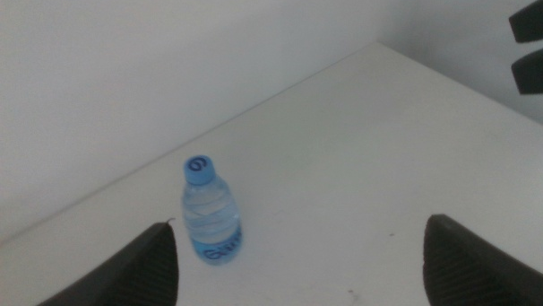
Prompt: The blue cap is on the left or the right of the end effector? Use a full sentence.
Response: The side of the gripper that the blue cap is on is the left.

Prompt: What is the projected distance from the fingertips to the blue cap along the approach direction? Use a full sentence.
Response: The approach-axis offset between the TCP and the blue cap is 29.9 centimeters.

Prompt: gripper to the bottle: go left or go right? Use a full sentence.
Response: The bottle lies to the gripper's left.

Prompt: What's the approach-axis offset to the bottle from the fingertips? Use a full sentence.
Response: For the fingertips to be even with the bottle, the arm must advance 30.0 centimeters.

